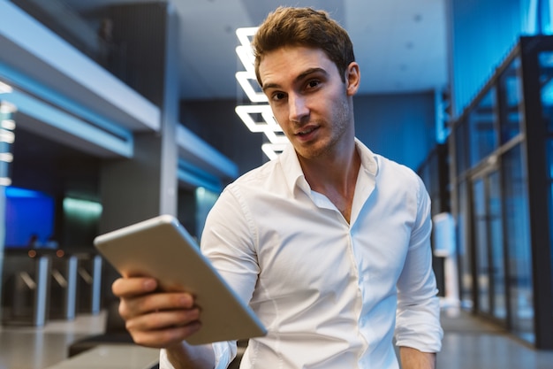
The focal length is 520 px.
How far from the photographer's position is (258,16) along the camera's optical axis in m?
1.94

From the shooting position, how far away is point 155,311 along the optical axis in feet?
2.17

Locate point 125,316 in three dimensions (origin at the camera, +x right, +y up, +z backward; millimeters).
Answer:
(-199, -174, -681)

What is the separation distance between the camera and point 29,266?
6938 millimetres

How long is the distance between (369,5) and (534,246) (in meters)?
3.38

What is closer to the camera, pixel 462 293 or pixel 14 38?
pixel 14 38

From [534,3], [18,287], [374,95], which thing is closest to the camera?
[374,95]

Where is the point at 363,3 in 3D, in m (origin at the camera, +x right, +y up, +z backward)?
(0.43, 0.89, -2.53)

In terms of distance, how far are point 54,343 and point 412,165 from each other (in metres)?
4.74

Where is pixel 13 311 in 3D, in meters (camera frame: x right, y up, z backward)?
(-3.44, -1.65, -6.76)

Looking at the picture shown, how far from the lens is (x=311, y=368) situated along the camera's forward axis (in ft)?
3.33

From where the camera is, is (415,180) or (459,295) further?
(459,295)

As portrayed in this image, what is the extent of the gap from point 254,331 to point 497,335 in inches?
231

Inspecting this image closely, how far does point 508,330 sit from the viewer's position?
19.5ft

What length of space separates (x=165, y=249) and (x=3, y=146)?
5066 mm

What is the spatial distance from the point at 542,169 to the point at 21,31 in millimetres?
5373

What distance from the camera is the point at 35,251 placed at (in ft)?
24.1

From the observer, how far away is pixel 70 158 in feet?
36.2

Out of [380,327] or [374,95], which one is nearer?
[380,327]

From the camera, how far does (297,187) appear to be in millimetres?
1089

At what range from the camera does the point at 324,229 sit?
107cm

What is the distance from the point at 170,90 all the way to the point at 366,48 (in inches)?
289

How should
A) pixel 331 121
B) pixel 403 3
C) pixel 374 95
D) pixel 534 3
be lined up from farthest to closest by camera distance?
pixel 534 3
pixel 403 3
pixel 374 95
pixel 331 121
